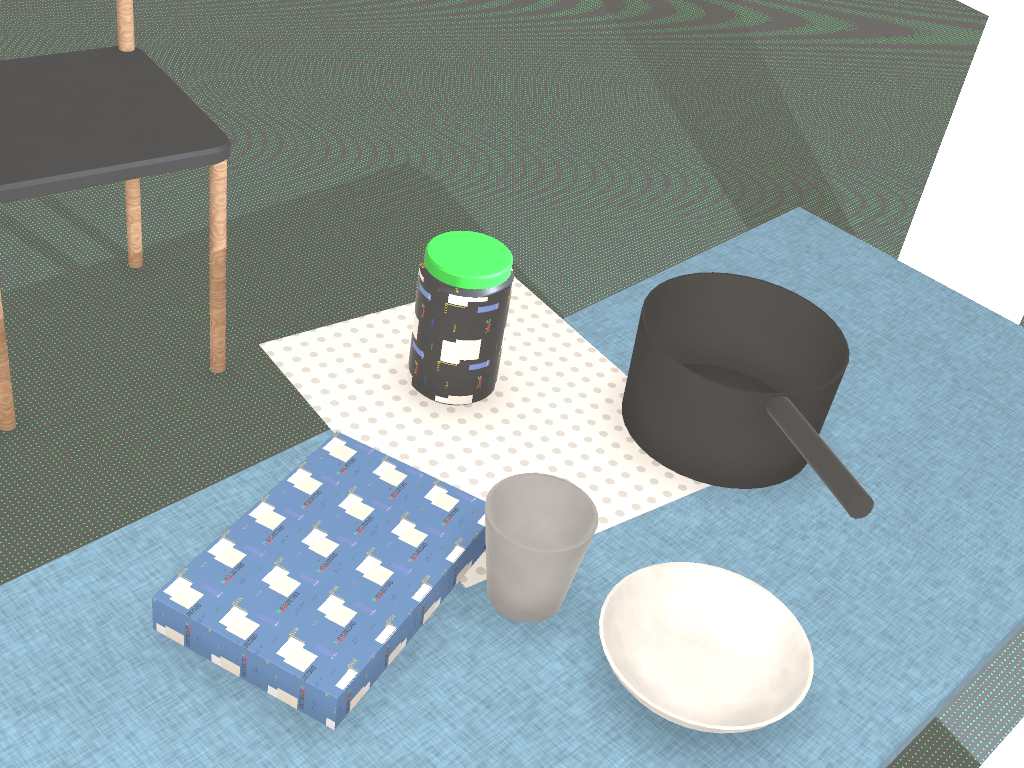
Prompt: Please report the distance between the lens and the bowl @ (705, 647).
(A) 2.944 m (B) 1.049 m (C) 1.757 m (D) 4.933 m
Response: (B) 1.049 m

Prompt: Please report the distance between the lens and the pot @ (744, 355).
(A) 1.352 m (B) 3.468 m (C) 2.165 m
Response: (A) 1.352 m

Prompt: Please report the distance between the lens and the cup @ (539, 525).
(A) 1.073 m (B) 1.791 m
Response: (A) 1.073 m

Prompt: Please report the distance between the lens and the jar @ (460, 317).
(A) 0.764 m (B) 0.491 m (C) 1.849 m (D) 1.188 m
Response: (D) 1.188 m

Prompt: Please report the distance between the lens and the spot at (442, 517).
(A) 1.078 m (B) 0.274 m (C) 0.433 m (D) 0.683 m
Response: (A) 1.078 m

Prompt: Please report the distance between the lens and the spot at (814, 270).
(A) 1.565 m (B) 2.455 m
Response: (A) 1.565 m

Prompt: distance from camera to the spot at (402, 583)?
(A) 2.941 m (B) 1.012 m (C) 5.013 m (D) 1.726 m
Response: (B) 1.012 m

